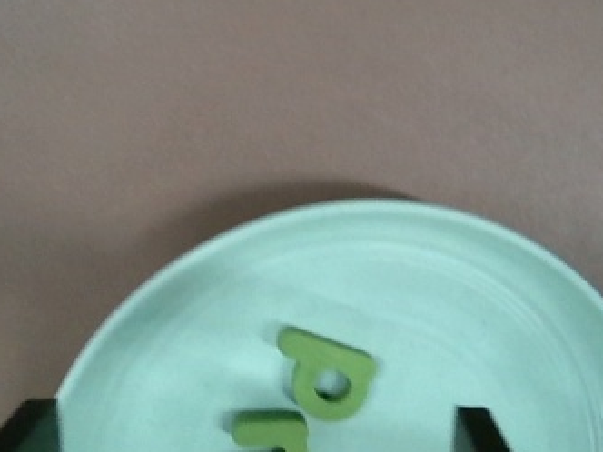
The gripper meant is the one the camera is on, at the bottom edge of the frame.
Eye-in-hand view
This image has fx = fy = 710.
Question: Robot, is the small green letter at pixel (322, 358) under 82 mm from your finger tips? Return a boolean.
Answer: True

